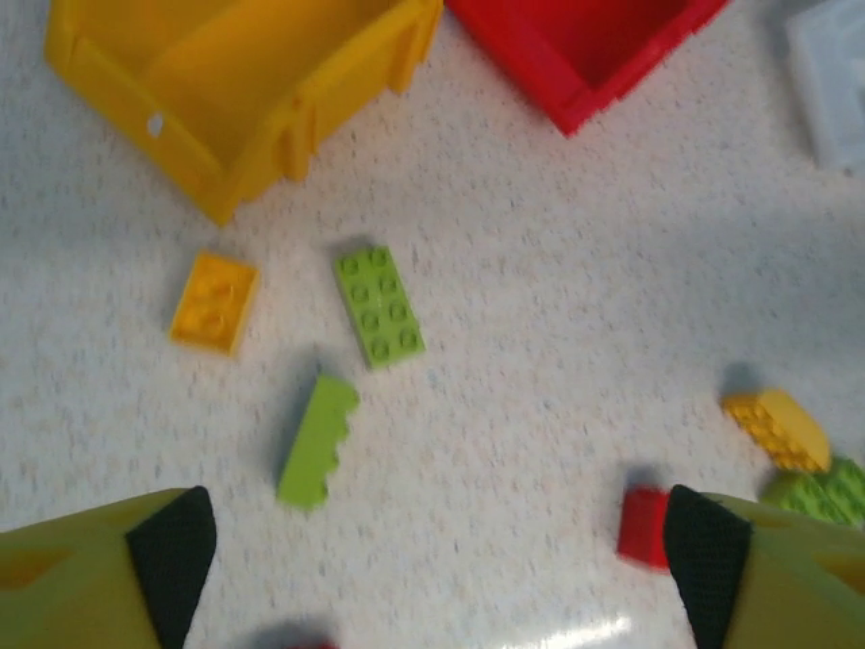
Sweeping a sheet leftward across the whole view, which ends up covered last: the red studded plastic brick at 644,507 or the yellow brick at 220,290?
the yellow brick

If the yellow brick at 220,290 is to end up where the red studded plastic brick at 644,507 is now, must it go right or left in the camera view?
right

